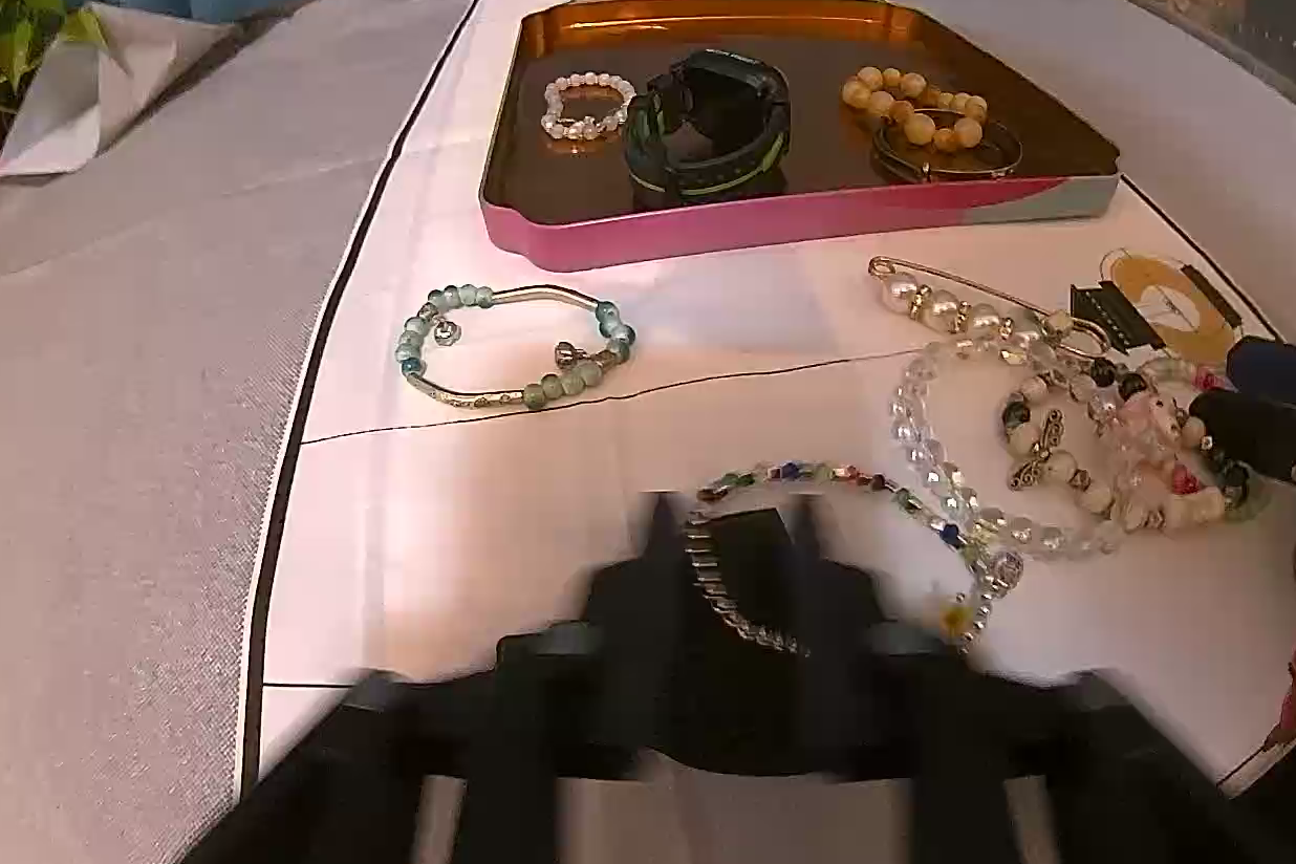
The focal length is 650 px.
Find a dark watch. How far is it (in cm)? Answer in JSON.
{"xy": [706, 132], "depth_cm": 23.8}
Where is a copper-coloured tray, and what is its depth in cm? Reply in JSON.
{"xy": [555, 198], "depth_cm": 22.1}
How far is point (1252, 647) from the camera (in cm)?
10.1
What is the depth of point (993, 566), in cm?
12.3
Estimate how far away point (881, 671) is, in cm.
7.8
